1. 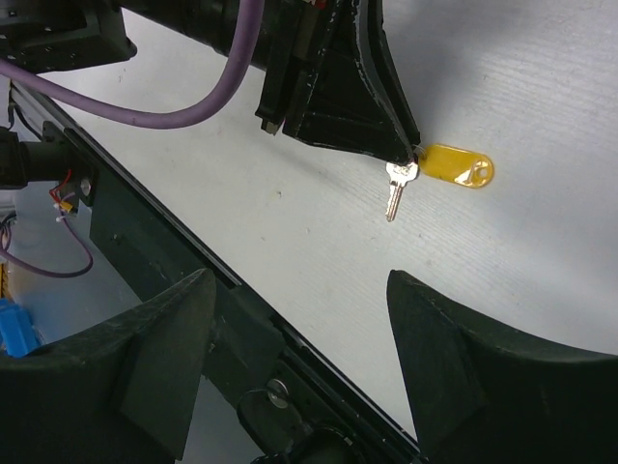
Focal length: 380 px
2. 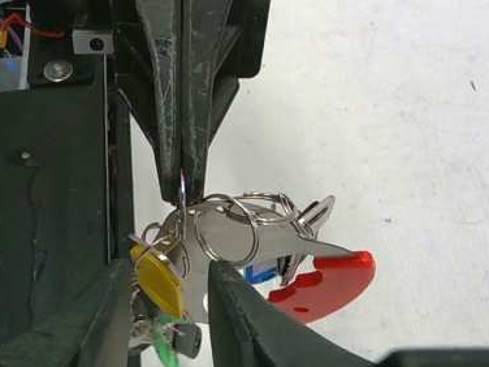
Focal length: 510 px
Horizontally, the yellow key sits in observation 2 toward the left.
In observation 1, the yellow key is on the right.
